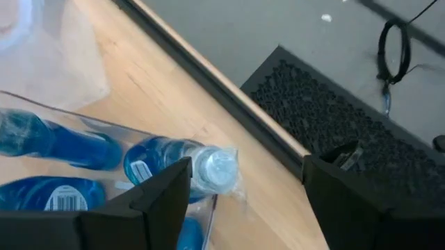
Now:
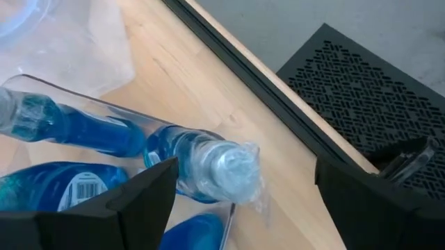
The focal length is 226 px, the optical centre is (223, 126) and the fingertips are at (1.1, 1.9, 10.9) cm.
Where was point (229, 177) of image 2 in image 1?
[217, 172]
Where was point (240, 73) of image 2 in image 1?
[210, 89]
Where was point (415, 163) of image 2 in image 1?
[350, 160]
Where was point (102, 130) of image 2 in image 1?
[83, 144]
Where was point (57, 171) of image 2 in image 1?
[38, 185]
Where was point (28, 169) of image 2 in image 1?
[10, 184]
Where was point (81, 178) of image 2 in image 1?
[60, 191]
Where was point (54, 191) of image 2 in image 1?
[36, 204]
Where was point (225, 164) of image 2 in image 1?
[213, 163]
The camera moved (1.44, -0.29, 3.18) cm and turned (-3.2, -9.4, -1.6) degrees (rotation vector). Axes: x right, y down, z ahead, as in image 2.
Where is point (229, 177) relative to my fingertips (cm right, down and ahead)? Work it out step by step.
In image 1: (217, 172)
Lens distortion: small
With the camera's turn undone = (217, 172) rotated by (3.2, 9.4, 1.6) degrees = (253, 160)
Parallax in x = 253 - 229 = 24 px
Pixels from centre = 253 - 223 = 30 px
Depth = (focal length * move right - pixels from centre * move ahead) / parallax = (226 * 1.44 - 30 * 3.18) / 24 = (325.44 - 95.4) / 24 = 230.04 / 24 = 9.6 cm
Right of the camera = (x - centre x) * depth / focal length = (229 - 223) * 9.6 / 226 = 0.3 cm
Down from the camera = (y - centre y) * depth / focal length = (177 - 126) * 9.6 / 226 = 2.2 cm
Offset = (right, down, depth) - fingertips = (0.3, 2.2, 9.6) - (1.1, 1.9, 10.9) = (-0.8, 0.3, -1.3) cm
Is that point where the fingertips would close? yes
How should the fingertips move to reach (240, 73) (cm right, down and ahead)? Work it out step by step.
In image 1: (210, 89)
Lens distortion: small
With the camera's turn undone = (210, 89) rotated by (3.2, 9.4, 1.6) degrees = (248, 76)
Parallax in x = 248 - 240 = 8 px, too small to triangulate
Depth ~ 27.0 cm
Right of the camera = (x - centre x) * depth / focal length = (240 - 223) * 27.0 / 226 = 2.0 cm
Down from the camera = (y - centre y) * depth / focal length = (73 - 126) * 27.0 / 226 = -6.3 cm
Offset = (right, down, depth) - fingertips = (2.0, -6.3, 27.0) - (1.1, 1.9, 10.9) = (0.9, -8.2, 16.1) cm
Is that point where the fingertips would close? no
